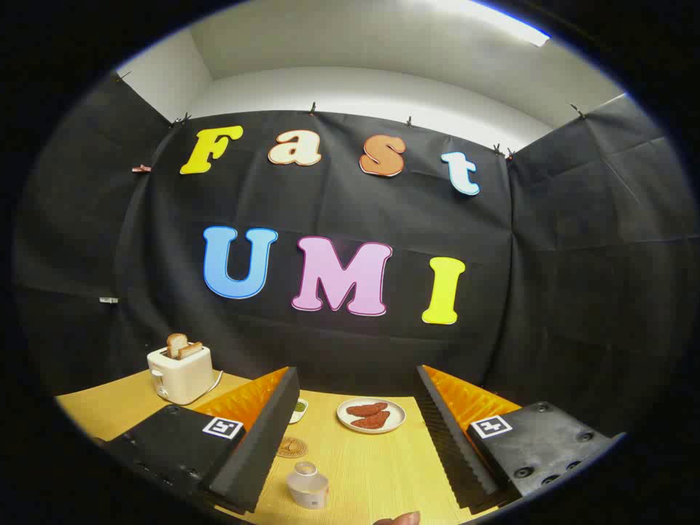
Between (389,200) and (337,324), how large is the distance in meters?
0.560

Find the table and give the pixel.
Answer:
(375, 468)

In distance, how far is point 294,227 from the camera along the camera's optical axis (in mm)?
845

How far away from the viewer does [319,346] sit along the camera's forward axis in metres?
0.793

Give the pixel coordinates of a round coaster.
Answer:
(291, 446)

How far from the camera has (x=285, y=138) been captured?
893 mm

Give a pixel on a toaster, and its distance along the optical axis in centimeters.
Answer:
[180, 373], 43.4 centimeters

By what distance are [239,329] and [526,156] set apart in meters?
1.540

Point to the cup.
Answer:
(308, 484)

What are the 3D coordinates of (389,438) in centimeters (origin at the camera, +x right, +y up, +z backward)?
(9.2, -49.7, -42.7)

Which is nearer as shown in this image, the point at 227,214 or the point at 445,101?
the point at 227,214

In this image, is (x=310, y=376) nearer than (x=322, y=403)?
No

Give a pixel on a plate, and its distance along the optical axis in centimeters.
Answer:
[370,415], 52.4 centimeters

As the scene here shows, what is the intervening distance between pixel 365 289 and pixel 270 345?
0.416 m

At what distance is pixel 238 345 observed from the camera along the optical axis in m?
0.776

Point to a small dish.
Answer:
[300,411]

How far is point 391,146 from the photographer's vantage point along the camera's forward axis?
36.21 inches

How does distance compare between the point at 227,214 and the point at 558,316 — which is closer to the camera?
the point at 558,316

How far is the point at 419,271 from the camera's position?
846mm

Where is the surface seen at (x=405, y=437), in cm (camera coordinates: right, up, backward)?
(13.5, -50.4, -43.4)

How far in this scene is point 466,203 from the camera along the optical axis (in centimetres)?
89.8

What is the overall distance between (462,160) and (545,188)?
0.415 metres

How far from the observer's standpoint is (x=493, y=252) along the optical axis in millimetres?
874
